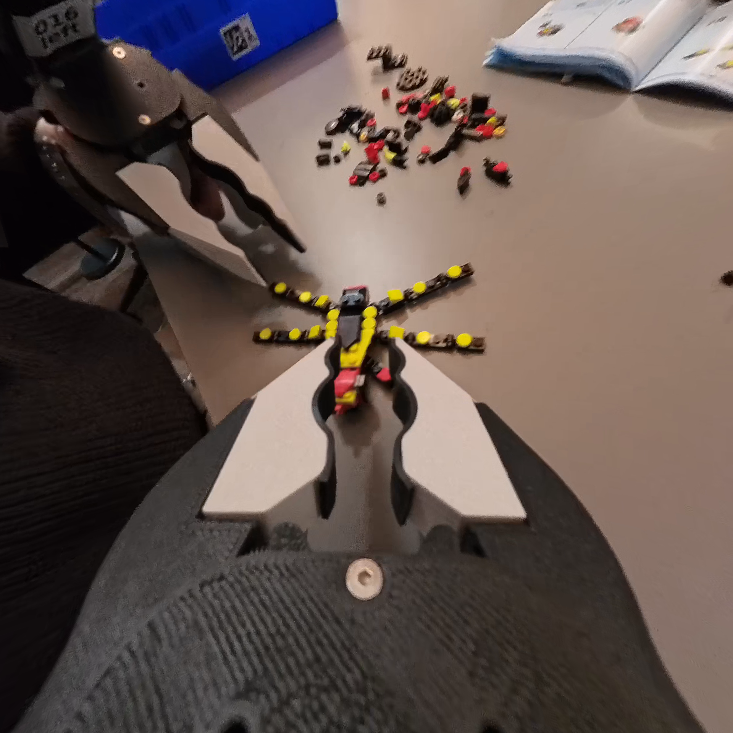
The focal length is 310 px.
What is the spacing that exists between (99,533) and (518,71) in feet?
1.52

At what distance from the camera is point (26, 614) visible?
0.14 metres

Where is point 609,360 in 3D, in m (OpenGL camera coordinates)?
(0.131, 0.003, -0.166)

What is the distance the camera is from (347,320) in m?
0.19

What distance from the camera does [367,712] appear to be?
38mm

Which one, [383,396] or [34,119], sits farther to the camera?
[34,119]

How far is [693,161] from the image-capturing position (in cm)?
19.9

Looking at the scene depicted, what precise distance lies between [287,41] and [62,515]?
56.7cm

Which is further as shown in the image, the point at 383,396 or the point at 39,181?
the point at 39,181

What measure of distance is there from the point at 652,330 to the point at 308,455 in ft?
0.64

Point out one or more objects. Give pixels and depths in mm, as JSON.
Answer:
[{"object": "blue bin", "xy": [214, 36], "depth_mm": 375}, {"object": "open instruction booklet", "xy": [634, 43], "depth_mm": 233}, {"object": "spider", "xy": [353, 329], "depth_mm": 187}]

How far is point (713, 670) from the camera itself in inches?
4.50

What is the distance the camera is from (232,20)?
37.0cm

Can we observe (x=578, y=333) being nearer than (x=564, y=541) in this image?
No

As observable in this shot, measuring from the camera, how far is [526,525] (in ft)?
0.20

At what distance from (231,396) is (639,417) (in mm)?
238

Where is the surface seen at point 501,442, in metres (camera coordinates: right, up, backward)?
(0.035, -0.020, -0.080)

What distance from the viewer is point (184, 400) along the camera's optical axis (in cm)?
22.2
